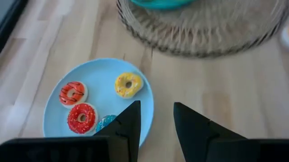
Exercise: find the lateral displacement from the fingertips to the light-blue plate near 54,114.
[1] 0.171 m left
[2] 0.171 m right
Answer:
1
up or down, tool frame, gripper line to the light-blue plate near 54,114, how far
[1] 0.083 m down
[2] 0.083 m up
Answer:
1
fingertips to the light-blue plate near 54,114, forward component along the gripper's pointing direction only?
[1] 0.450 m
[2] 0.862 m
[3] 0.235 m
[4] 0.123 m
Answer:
4
